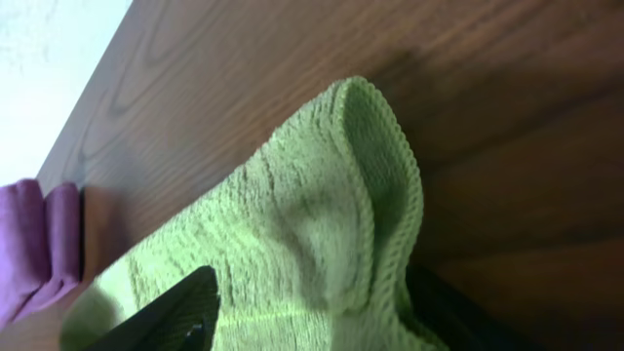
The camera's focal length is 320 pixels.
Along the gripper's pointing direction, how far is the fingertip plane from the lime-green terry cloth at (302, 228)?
0.013 m forward.

